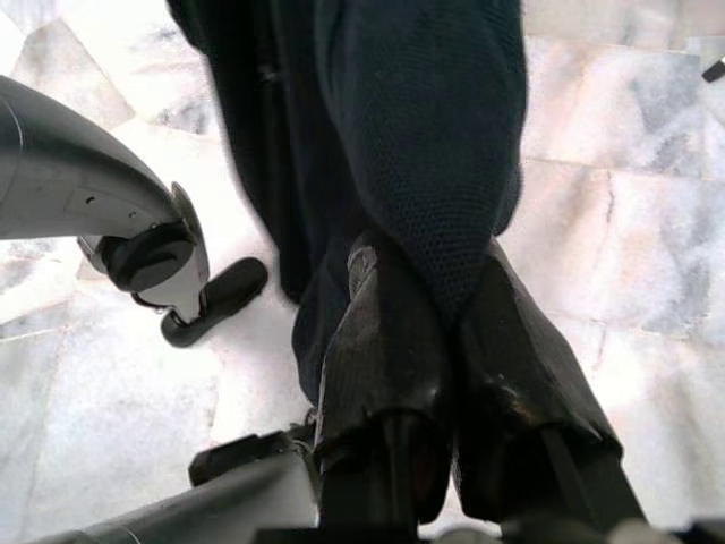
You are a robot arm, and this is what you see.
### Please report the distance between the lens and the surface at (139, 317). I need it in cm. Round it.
73 cm

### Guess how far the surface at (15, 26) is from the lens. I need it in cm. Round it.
95 cm

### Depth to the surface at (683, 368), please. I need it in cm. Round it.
67 cm

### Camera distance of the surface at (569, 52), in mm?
866 mm

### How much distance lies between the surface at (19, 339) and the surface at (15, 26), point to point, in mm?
678 mm

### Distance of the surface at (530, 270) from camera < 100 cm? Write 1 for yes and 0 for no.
1

